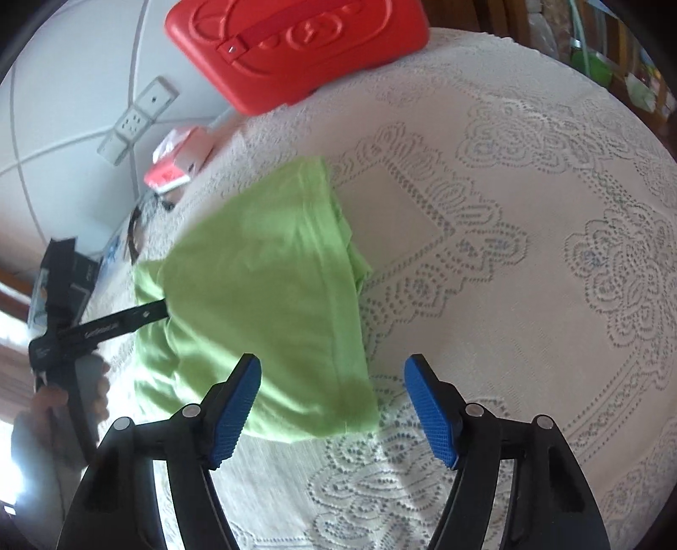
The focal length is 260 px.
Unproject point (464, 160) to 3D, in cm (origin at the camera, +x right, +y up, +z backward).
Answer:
(10.1, 9.9, -16.5)

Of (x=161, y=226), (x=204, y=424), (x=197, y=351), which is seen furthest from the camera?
(x=161, y=226)

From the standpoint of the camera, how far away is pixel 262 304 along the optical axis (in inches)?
6.38

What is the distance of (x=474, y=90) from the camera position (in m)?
0.184

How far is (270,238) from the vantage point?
6.80 inches

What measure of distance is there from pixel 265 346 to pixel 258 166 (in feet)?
0.704

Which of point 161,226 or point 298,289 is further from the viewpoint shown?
point 161,226

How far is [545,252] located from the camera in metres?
0.122

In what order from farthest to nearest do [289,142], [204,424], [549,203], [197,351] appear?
[289,142] > [197,351] > [549,203] > [204,424]

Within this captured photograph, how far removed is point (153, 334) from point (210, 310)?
93 millimetres

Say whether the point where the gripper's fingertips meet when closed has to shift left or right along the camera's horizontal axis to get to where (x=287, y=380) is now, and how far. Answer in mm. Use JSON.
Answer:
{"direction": "left", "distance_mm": 26}

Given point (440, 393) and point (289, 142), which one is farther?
point (289, 142)

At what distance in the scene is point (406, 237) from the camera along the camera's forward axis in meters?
0.166

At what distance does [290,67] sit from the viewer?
229mm

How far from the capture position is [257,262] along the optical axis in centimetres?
17.3

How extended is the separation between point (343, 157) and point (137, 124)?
0.620 m

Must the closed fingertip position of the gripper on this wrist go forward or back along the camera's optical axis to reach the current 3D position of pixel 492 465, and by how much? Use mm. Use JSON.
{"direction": "back", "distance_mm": 83}

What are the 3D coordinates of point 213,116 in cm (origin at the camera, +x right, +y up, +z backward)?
(-31.3, 44.7, -51.9)

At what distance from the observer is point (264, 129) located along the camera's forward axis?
0.300 metres

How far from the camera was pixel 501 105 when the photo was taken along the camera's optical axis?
0.166 m

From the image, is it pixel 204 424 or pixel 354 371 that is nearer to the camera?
pixel 204 424

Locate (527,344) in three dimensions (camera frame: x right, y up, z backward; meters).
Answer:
(0.108, -0.031, -0.114)

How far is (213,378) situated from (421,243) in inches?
6.63

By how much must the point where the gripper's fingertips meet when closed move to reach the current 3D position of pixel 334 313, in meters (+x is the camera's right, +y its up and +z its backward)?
(0.000, 0.023, -0.019)

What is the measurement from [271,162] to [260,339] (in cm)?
20.1

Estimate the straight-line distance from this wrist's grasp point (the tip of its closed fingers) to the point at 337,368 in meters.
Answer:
0.012

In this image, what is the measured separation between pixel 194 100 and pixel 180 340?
621 mm
